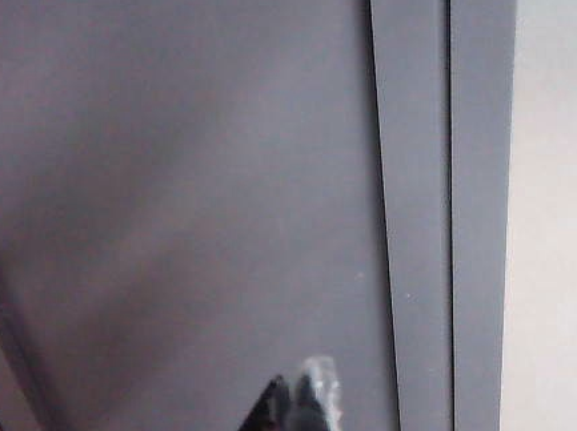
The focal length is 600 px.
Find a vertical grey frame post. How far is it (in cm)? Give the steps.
Location: (437, 140)
Edges: (380, 154), (447, 153)
Span in the image = sqrt((447 - 380)^2 + (154 - 153)^2) = 67 px
Real span: about 2.8 cm
Depth = focal length * real span / span in the image = 600 * 2.8 / 67 = 25.1 cm
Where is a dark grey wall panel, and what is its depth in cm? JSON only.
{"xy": [157, 129], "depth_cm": 26.6}
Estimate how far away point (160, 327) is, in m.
0.321
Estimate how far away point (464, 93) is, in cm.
23.9
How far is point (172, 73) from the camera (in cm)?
25.4
